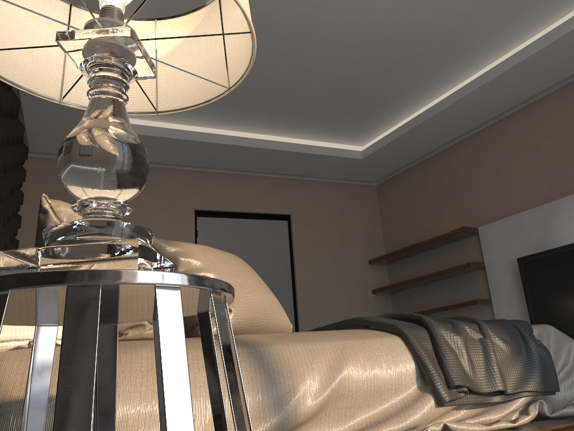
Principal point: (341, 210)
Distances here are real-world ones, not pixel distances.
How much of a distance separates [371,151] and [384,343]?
142 inches

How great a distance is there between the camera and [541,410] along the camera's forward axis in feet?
5.09

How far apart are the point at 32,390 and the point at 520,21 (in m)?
3.61

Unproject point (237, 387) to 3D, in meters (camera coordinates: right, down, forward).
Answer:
(-0.13, 0.23, 0.63)

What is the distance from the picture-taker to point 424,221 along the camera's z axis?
5137 mm

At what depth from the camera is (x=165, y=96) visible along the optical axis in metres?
1.02

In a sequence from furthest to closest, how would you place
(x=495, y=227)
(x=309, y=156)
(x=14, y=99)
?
(x=309, y=156) > (x=495, y=227) > (x=14, y=99)

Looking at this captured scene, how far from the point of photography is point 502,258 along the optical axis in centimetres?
428

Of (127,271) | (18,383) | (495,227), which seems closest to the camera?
(127,271)

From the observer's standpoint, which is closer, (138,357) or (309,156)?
(138,357)

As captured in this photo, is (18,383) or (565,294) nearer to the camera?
(18,383)

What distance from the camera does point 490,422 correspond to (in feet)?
4.76

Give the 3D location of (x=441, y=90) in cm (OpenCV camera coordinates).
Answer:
(87, -104, 427)

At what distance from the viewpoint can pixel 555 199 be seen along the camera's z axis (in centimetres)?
399

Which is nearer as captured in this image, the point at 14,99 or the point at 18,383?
the point at 18,383

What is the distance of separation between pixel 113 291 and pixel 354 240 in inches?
193

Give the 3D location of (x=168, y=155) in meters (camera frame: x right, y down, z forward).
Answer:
(-1.59, -0.50, 4.54)

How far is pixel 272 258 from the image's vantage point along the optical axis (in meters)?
5.02

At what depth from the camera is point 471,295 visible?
4.56 m

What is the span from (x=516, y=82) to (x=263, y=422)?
3.52m

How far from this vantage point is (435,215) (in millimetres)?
5021

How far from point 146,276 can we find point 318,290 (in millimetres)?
4578

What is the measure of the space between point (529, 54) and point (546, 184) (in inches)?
42.8
